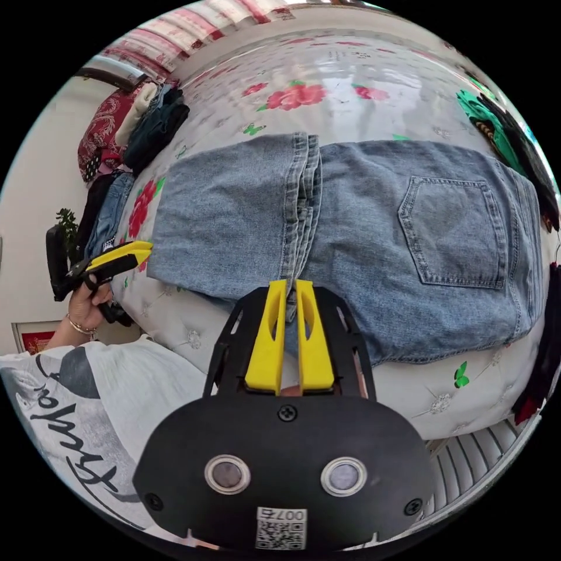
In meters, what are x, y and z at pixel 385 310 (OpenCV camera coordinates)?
(0.110, 0.025, 0.155)

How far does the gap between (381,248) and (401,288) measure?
2.01 inches

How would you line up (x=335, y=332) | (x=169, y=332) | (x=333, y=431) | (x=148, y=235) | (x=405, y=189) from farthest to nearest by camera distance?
(x=148, y=235)
(x=169, y=332)
(x=405, y=189)
(x=335, y=332)
(x=333, y=431)

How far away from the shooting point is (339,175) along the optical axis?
18.5 cm

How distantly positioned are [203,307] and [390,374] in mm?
301

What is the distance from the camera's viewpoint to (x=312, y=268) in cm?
19.4

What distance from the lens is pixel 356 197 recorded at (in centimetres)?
17.5

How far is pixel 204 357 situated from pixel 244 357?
24.6 cm

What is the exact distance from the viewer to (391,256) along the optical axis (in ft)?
0.525

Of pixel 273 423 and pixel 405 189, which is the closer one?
pixel 273 423

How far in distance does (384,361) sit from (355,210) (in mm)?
183

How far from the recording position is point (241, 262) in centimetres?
20.5

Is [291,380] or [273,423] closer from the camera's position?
[273,423]

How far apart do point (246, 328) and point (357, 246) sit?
0.505 feet

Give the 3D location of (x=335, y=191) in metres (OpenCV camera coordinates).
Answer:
(0.068, -0.121, 0.185)

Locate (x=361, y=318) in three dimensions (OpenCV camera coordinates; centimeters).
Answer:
(8.5, 3.4, 16.4)

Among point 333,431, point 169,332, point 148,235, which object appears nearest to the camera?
point 333,431

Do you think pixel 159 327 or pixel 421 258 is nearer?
pixel 421 258

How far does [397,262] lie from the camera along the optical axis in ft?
0.519

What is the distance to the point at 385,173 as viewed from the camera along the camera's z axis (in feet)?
0.514

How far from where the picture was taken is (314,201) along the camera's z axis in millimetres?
188

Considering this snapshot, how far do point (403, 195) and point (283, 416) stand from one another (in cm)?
23.5

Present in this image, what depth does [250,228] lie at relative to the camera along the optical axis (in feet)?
0.656
